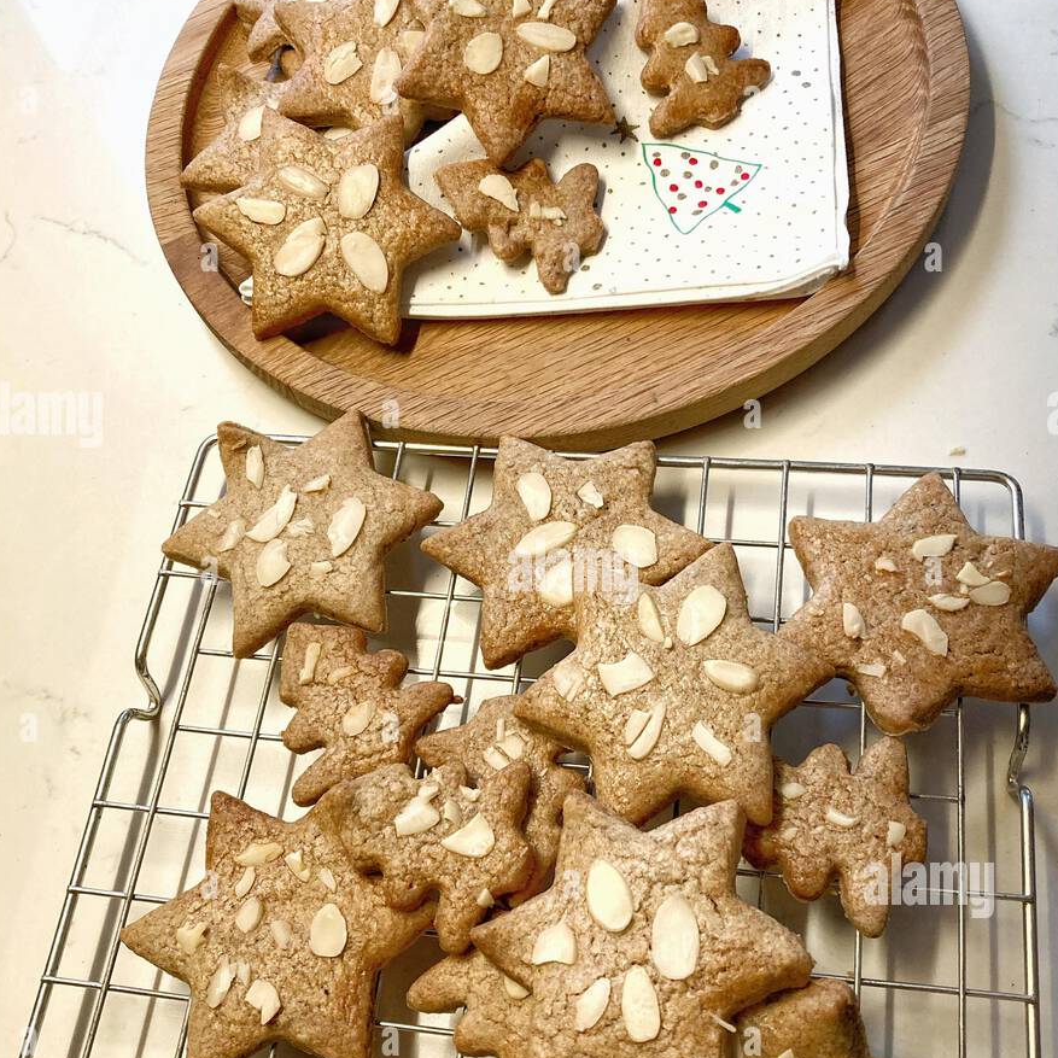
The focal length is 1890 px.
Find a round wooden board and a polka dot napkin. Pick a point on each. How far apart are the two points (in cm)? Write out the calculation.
Round wooden board: at (615, 345), depth ≈ 64.6 cm
Polka dot napkin: at (702, 173), depth ≈ 65.9 cm
Offset across the image ≈ 6.9 cm
Depth offset = 65.9 − 64.6 = 1.3 cm
Total distance = √(offset across the image² + depth offset²) = √(6.9² + 1.3²) = 7.0 cm
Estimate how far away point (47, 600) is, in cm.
66.5
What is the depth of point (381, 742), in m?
0.566
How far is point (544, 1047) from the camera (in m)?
0.497
